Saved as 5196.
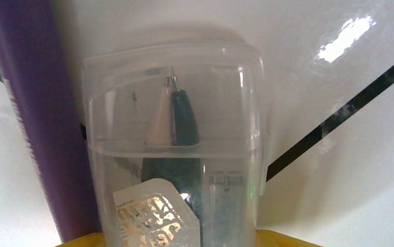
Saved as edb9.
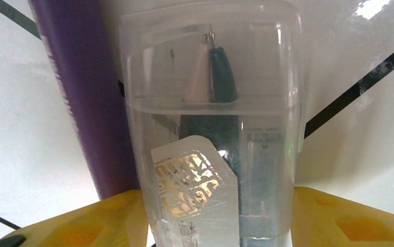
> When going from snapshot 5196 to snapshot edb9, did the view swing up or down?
Down
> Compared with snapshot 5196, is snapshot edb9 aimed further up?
No
